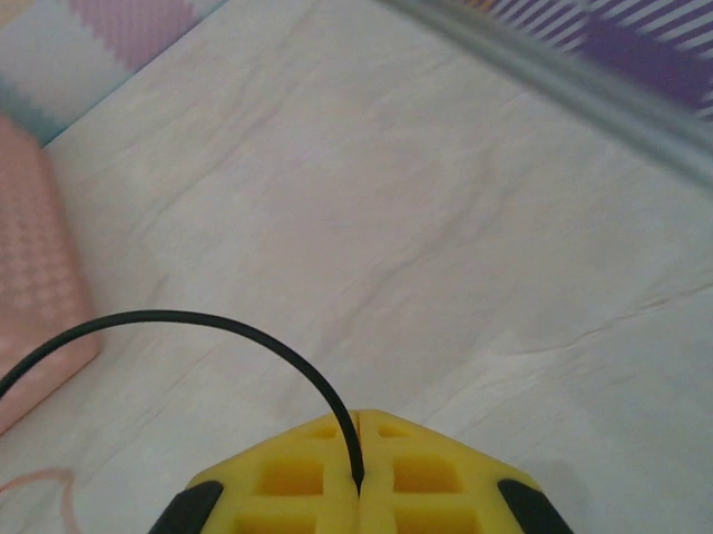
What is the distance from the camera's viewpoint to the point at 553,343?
0.598 ft

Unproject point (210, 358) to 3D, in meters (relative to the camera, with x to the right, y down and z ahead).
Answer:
(-0.077, 0.049, 0.239)

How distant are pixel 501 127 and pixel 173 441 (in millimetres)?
242

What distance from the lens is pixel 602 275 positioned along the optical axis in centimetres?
18.7

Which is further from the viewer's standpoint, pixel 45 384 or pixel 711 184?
pixel 45 384

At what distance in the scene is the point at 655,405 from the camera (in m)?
0.16

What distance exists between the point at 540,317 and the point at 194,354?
180 mm

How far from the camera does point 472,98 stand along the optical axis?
0.838 ft

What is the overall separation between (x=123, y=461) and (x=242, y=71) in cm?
29.1

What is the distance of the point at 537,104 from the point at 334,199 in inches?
4.87

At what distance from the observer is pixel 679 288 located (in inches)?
6.87

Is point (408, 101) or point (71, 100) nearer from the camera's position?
point (408, 101)

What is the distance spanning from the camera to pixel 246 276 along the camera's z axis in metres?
0.26

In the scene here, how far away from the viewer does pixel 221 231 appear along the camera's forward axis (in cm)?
27.9

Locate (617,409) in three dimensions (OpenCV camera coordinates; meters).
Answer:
(0.101, 0.054, 0.164)

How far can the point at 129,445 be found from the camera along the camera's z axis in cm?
23.2

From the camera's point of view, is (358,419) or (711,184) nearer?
(358,419)
